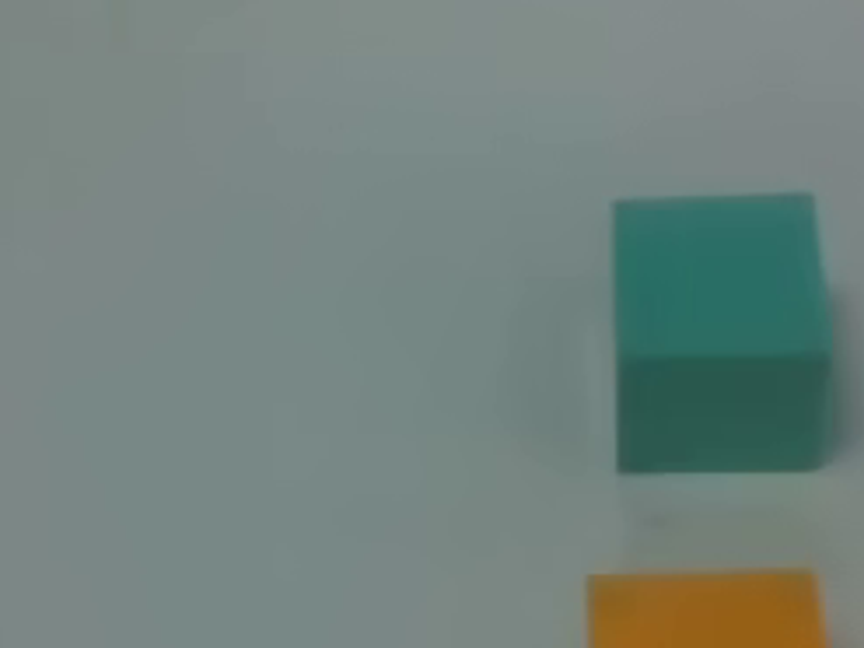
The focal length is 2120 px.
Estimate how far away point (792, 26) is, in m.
0.490
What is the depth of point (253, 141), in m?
0.487
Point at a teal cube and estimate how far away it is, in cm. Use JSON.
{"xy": [718, 274], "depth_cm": 40.1}
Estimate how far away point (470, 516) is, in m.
0.417
